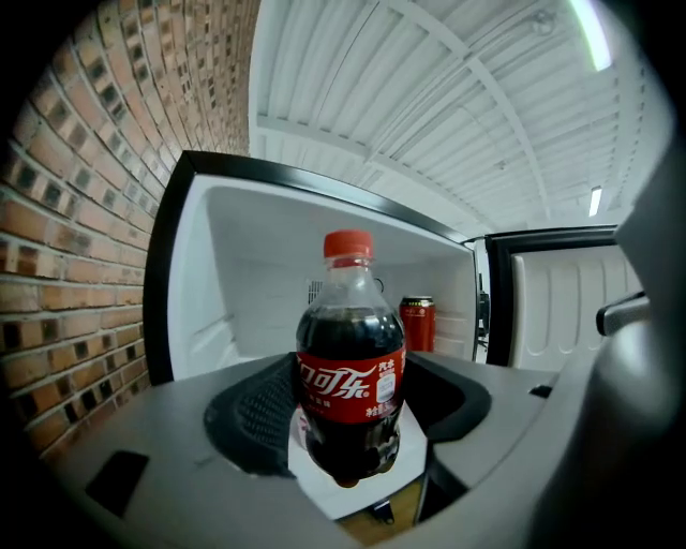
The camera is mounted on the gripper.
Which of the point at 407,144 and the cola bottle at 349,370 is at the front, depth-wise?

the cola bottle at 349,370

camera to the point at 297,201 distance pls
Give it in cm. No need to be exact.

~12 cm

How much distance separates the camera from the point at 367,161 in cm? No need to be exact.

~162 cm

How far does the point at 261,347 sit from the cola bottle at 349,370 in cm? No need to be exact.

~27 cm

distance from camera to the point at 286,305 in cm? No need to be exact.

~29 cm

